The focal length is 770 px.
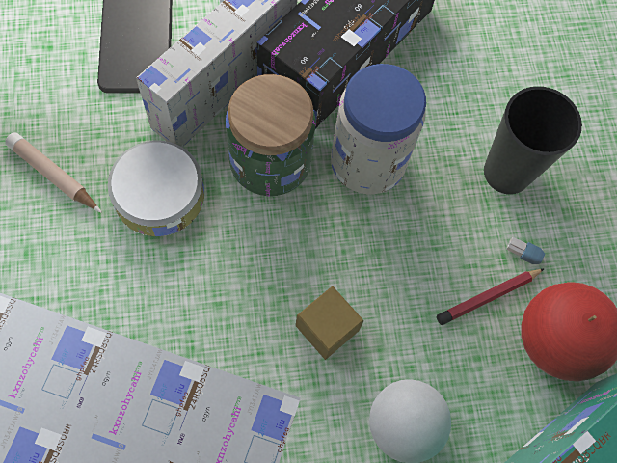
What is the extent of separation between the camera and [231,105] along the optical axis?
649 millimetres

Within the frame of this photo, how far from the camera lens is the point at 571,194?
746 millimetres

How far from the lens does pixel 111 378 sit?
2.170ft

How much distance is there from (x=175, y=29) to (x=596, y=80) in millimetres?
438

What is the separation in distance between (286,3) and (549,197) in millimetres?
313

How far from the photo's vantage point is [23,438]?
64.0cm

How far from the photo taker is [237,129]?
2.105ft

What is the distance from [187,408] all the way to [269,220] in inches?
7.35

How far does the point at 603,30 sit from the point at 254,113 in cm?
41.4

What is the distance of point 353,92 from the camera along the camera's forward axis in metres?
0.635

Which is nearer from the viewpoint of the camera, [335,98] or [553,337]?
[553,337]

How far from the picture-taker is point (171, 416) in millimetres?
653

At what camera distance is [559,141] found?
27.04 inches

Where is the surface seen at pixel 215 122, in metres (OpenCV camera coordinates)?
(-0.092, -0.108, 0.754)

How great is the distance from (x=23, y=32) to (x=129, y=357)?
0.357 m

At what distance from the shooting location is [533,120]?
27.67 inches

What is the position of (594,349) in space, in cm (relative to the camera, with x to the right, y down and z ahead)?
(23.1, 9.5, 61.8)

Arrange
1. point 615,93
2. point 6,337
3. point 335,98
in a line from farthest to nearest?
point 615,93 > point 335,98 > point 6,337

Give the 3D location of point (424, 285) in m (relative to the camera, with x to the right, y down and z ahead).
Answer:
(0.107, 0.049, 0.706)

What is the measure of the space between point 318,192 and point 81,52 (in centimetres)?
28.2

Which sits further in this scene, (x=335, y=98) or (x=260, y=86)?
(x=335, y=98)

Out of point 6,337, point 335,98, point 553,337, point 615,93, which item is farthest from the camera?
point 615,93
